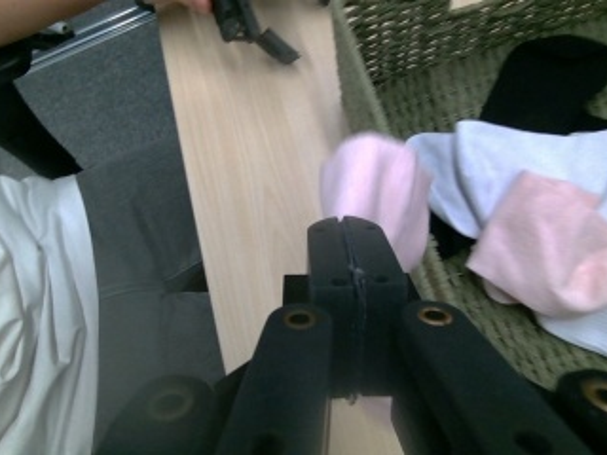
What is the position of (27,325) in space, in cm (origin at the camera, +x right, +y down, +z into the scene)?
(-25.2, 9.0, 37.4)

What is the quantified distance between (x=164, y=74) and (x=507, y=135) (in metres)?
1.18

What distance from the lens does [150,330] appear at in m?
0.44

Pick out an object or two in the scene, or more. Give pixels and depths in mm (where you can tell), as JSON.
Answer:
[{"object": "blurred pink lobe", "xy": [374, 194]}, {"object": "black sock", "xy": [547, 80], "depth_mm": 339}]

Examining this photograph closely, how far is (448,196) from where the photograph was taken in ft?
1.04

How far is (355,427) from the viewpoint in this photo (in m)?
0.31

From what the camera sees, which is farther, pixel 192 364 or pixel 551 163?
pixel 192 364

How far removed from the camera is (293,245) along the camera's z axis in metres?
0.36

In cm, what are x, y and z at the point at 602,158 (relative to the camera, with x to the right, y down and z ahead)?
(21.6, -5.0, 29.5)

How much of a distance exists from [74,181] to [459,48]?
1.457 feet

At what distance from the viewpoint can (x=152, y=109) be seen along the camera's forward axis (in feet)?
4.05

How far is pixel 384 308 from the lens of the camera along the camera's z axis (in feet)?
0.27

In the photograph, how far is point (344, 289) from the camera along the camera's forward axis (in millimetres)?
81

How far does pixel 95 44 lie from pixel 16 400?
4.285 feet

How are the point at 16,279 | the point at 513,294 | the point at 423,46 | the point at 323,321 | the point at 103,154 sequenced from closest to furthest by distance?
the point at 323,321 → the point at 513,294 → the point at 423,46 → the point at 16,279 → the point at 103,154

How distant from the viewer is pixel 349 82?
0.997 ft

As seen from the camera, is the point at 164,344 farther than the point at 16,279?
Yes

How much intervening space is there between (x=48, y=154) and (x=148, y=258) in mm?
264
